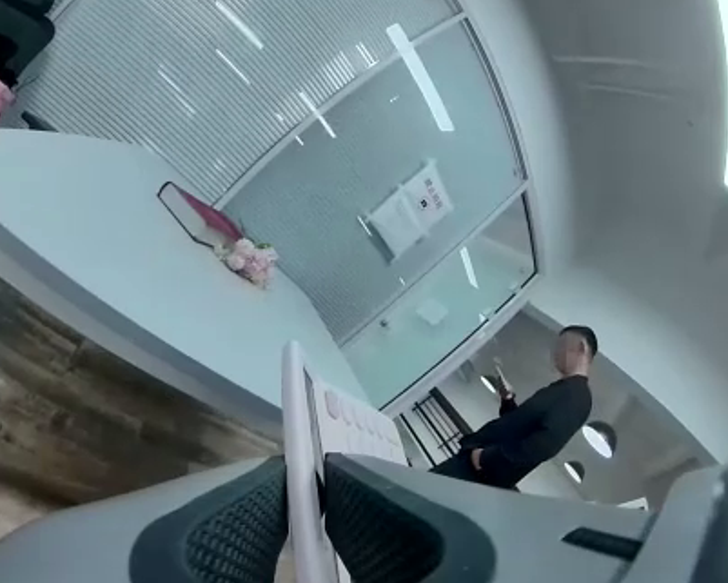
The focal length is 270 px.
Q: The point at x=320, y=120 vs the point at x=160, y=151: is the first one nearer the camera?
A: no
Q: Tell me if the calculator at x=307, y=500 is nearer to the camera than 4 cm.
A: no
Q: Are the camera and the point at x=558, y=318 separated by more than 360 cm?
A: no
